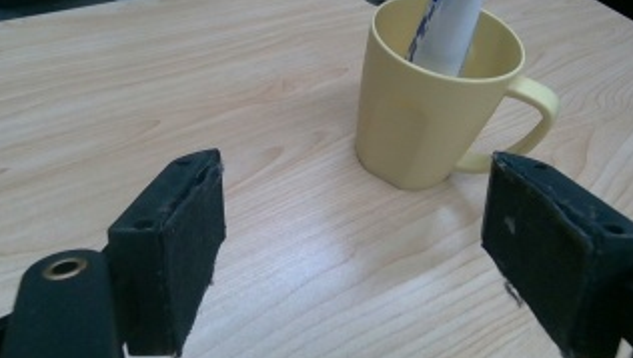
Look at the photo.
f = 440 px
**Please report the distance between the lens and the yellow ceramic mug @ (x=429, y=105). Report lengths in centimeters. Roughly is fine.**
23

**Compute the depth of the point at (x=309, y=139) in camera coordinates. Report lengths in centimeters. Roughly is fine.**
32

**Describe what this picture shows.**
A pale yellow mug with a white tube-like object in it stands on a light wood-grain surface, with two dark gripper fingers open in the foreground.

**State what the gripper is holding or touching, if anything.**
The gripper isn't holding anything; its fingers are open and empty.

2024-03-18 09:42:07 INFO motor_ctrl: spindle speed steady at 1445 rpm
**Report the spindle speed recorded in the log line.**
1445 rpm

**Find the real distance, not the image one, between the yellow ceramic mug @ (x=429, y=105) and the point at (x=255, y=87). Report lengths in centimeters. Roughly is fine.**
16

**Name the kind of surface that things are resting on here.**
A light wood-grain tabletop

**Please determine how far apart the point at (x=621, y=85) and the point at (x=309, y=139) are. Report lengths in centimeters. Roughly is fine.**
31

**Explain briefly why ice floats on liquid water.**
Ice floats because water expands as it freezes, making ice less dense than liquid water.

